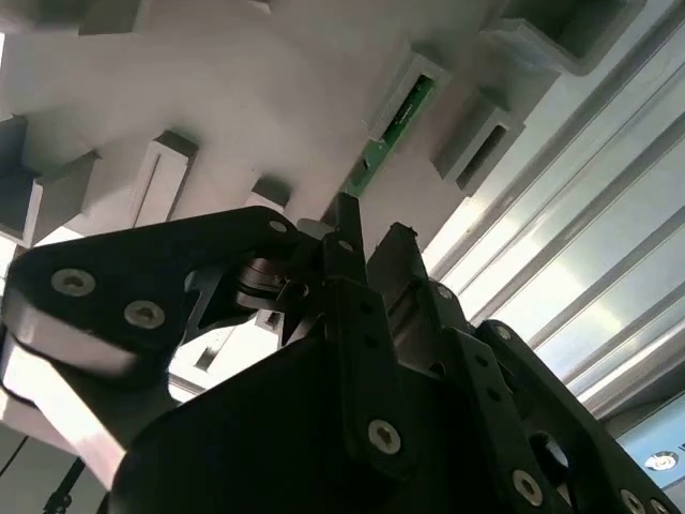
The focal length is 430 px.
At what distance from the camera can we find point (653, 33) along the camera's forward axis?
17.1cm

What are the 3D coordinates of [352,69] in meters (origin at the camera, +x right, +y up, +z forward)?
(0.005, 0.076, 0.175)

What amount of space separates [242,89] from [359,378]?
0.483 ft

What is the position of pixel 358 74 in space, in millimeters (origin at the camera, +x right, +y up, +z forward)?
(7, 75, 176)

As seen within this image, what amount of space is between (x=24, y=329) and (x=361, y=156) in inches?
5.89

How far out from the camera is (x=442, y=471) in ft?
0.236

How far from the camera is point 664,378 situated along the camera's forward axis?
0.262m

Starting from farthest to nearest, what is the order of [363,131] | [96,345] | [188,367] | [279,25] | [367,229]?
[188,367], [367,229], [363,131], [279,25], [96,345]

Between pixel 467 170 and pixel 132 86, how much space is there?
0.484ft

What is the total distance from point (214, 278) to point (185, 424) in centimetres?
3.9

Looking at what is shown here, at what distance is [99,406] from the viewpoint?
0.216 ft

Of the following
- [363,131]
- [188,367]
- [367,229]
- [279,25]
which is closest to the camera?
[279,25]

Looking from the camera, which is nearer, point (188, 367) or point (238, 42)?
point (238, 42)

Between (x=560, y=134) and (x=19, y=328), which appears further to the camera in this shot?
(x=560, y=134)

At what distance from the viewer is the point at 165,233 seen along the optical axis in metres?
0.093

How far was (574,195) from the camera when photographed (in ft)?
0.681

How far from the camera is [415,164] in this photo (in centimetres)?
19.5

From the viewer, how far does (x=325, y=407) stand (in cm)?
7.4

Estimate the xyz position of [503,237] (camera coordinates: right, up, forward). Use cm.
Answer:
(8.5, 0.9, 22.0)

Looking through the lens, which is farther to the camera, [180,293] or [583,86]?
[583,86]

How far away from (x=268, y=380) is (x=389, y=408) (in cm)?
2.1

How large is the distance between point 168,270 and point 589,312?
0.786ft

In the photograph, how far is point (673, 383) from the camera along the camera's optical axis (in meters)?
0.258
